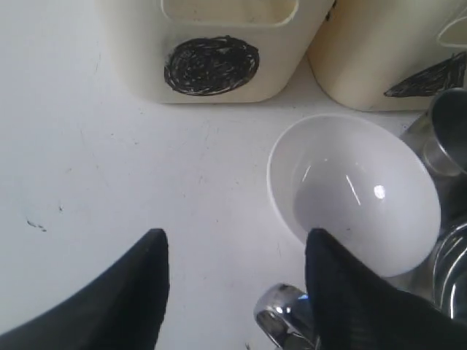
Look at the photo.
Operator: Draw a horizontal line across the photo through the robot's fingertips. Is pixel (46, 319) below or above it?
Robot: Pixel (46, 319) appears below the robot's fingertips in the photo.
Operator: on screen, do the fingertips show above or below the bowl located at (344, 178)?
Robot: The fingertips appear below the bowl located at (344, 178) in the image.
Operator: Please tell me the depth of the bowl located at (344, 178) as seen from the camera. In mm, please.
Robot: About 293mm from the camera.
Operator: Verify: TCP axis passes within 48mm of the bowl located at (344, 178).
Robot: No.
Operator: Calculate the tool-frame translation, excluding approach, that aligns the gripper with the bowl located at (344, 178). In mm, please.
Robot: Move 89mm to the right and 46mm down.
